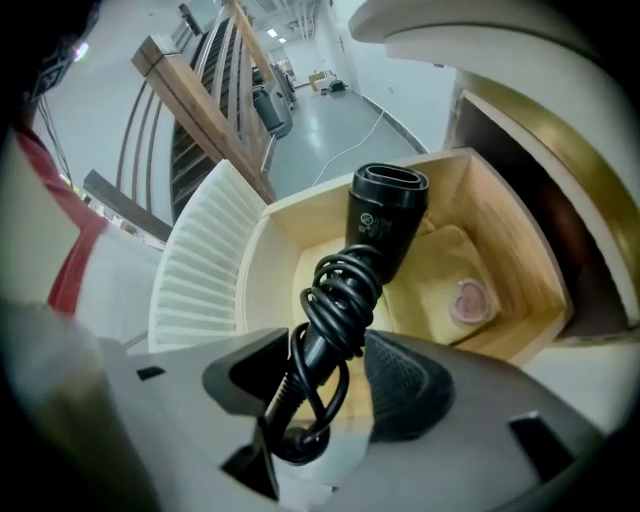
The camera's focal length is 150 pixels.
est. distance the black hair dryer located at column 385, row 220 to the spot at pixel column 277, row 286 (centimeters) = 16.8
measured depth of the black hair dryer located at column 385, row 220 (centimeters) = 10.5
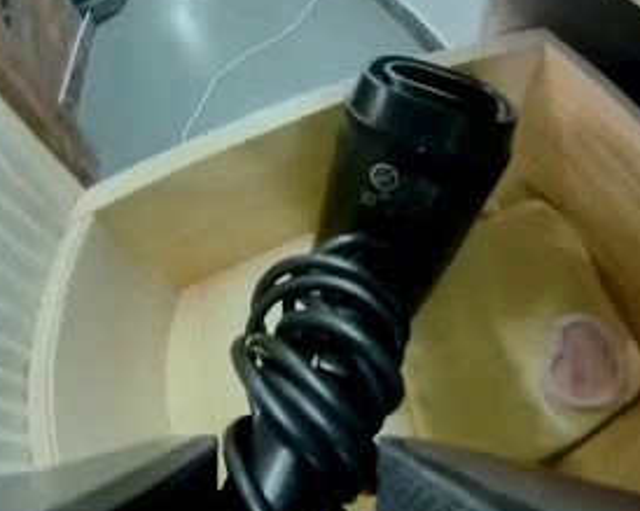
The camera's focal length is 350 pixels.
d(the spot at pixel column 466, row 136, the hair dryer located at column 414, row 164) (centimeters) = 1.9
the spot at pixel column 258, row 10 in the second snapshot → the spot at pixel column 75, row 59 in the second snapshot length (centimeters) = 79.8
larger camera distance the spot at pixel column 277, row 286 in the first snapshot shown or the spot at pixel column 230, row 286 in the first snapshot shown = spot at pixel column 277, row 286 in the first snapshot shown
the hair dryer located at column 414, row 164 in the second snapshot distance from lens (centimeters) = 10.9
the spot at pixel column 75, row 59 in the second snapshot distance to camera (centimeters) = 116.9
